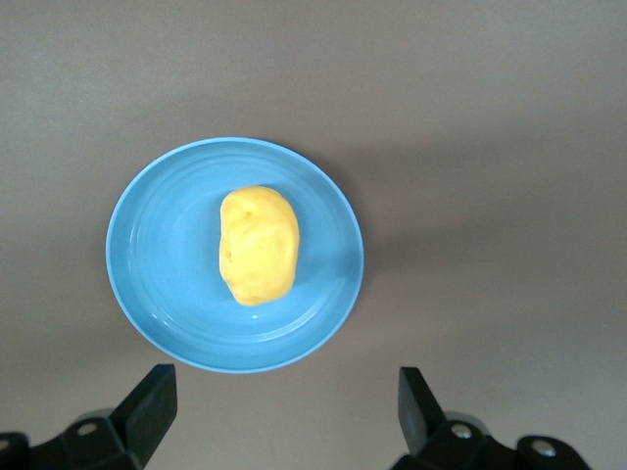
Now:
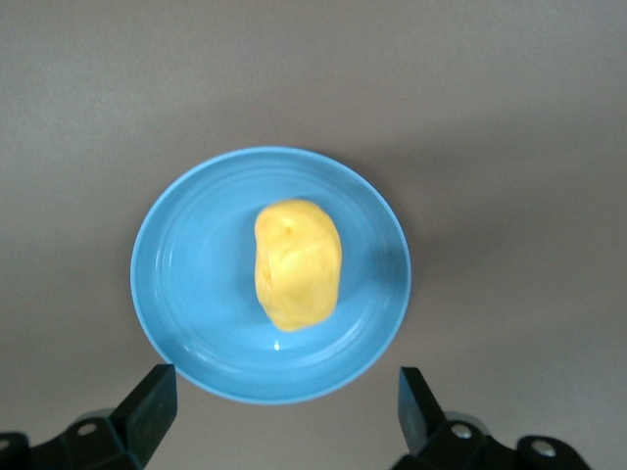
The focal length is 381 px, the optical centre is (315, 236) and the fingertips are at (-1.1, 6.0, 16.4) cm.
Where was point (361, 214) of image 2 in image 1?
[320, 203]
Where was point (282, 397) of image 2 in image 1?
[243, 367]
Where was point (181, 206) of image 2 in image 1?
[154, 189]
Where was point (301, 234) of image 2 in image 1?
[259, 217]
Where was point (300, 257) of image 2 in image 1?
[258, 238]
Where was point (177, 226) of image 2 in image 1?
[150, 208]
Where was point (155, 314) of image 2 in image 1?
[130, 289]
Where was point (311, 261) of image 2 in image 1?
[268, 242]
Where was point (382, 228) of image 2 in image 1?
[339, 216]
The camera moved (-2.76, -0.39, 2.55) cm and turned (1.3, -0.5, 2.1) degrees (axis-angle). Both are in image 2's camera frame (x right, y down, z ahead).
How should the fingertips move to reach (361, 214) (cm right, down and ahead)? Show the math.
Same point in image 1: (320, 203)
Lens distortion: small
With the camera's turn undone = (320, 203) rotated by (-1.3, 0.5, -2.1) degrees = (322, 211)
Parallax in x = 322 − 361 = -39 px
Pixels from centre = 322 − 315 = 7 px
Depth = (focal length × move right − pixels from centre × move ahead) ÷ parallax = (381 × (-2.76) − 7 × 2.55) ÷ (-39) = (-1051.56 − 17.85) ÷ (-39) = -1069.41 ÷ (-39) = 27.4 cm
Right of the camera = (x − centre x) × depth ÷ focal length = (361 − 315) × 27.4 ÷ 381 = 3.3 cm
Down from the camera = (y − centre y) × depth ÷ focal length = (214 − 236) × 27.4 ÷ 381 = -1.6 cm
From the fingertips = (right, down, depth) − fingertips = (3.3, -1.6, 27.4) − (-1.1, 6.0, 16.4) = (4.4, -7.6, 11.0) cm
Would closing now pinch that exact spot? no
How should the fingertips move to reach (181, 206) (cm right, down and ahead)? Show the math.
Same point in image 1: (154, 189)
Lens distortion: small
With the camera's turn undone = (154, 189) rotated by (-1.3, 0.5, -2.1) degrees = (157, 204)
Parallax in x = 157 − 181 = -24 px
Pixels from centre = 157 − 315 = -158 px
Depth = (focal length × move right − pixels from centre × move ahead) ÷ parallax = (381 × (-2.76) − (-158) × 2.55) ÷ (-24) = (-1051.56 − (-402.9)) ÷ (-24) = -648.66 ÷ (-24) = 27.0 cm
Right of the camera = (x − centre x) × depth ÷ focal length = (181 − 315) × 27.0 ÷ 381 = -9.5 cm
Down from the camera = (y − centre y) × depth ÷ focal length = (206 − 236) × 27.0 ÷ 381 = -2.1 cm
From the fingertips = (right, down, depth) − fingertips = (-9.5, -2.1, 27.0) − (-1.1, 6.0, 16.4) = (-8.4, -8.1, 10.6) cm
Would closing now pinch that exact spot? no
